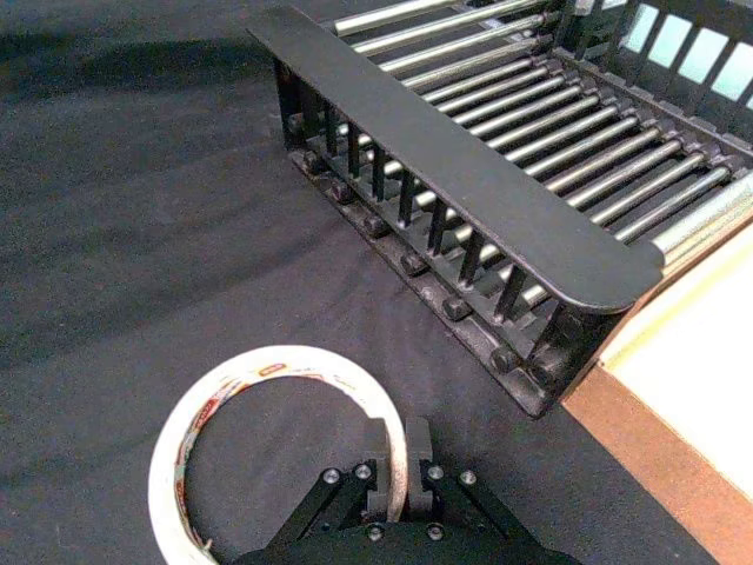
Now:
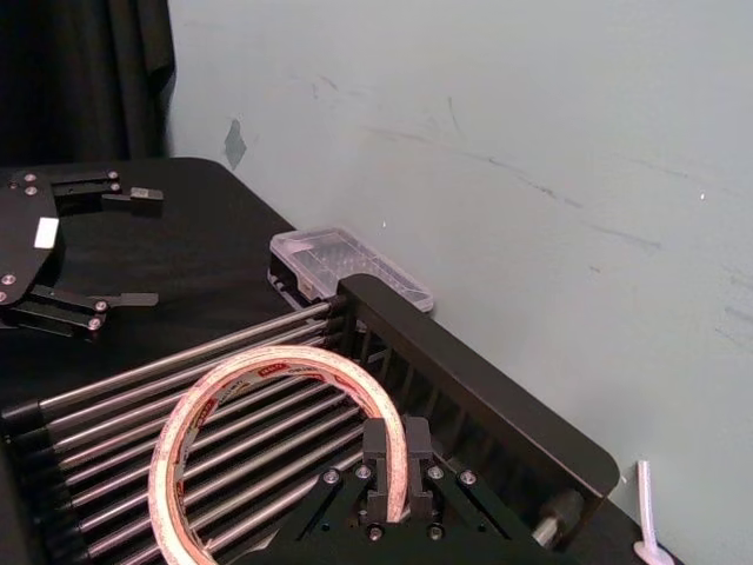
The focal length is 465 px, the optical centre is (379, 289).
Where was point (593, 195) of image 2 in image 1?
out of view
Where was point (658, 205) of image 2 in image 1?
out of view
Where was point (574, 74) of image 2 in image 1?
out of view
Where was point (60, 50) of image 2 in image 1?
out of view
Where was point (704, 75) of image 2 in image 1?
out of view
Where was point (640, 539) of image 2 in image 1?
out of view
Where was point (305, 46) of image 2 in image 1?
out of view
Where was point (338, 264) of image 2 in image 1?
out of view
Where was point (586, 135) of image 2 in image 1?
out of view
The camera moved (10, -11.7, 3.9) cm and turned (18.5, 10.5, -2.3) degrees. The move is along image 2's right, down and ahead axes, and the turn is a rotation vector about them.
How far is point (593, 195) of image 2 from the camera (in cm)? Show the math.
Same point in image 1: out of view, so can't triangulate
Depth by eye ≈ 29.2 cm
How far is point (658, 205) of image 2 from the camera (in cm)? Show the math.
Same point in image 1: out of view, so can't triangulate
Depth by eye ≈ 26.5 cm
